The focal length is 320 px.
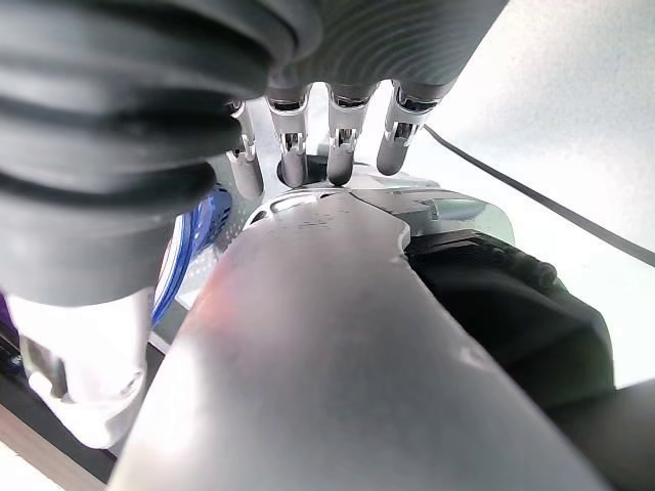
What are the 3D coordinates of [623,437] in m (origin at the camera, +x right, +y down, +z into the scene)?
(0.061, 0.035, 0.062)

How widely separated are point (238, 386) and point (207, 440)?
13 mm

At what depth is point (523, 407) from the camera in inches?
2.62

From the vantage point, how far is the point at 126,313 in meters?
0.061

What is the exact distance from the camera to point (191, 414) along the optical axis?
0.081 meters

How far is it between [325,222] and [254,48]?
72 millimetres

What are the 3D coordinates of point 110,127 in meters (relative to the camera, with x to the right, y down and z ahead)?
(-0.027, -0.018, 0.045)

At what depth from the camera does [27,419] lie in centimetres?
35.6

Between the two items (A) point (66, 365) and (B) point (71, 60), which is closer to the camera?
(B) point (71, 60)

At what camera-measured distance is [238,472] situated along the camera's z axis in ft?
0.231

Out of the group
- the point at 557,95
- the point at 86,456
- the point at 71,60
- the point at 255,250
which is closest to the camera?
the point at 71,60

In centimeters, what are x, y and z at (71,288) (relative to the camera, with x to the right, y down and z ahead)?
(-3.9, 0.5, 5.3)

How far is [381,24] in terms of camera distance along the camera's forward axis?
0.068m

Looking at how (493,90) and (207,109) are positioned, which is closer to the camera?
(207,109)

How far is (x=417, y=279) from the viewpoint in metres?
0.102

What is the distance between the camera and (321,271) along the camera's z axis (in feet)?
0.315

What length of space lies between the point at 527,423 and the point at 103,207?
0.086m

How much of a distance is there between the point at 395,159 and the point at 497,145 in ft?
2.045

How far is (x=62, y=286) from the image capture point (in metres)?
0.052

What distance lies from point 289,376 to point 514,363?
7.8 centimetres

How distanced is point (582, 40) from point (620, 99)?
0.451 ft

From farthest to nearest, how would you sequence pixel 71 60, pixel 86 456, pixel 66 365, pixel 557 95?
pixel 557 95
pixel 86 456
pixel 66 365
pixel 71 60

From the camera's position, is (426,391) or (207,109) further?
(426,391)
